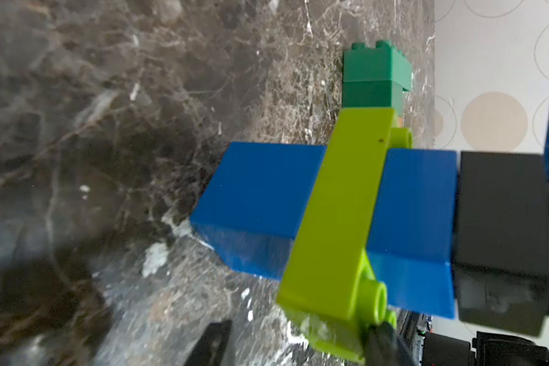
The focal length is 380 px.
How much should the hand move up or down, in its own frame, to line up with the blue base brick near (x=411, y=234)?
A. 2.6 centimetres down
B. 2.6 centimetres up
B
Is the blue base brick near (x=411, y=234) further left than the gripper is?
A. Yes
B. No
B
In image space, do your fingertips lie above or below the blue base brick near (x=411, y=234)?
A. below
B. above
A
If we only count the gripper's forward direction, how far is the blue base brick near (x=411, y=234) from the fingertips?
0.7 centimetres
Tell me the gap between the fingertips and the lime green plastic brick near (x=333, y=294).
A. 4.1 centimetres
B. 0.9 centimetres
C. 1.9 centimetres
C
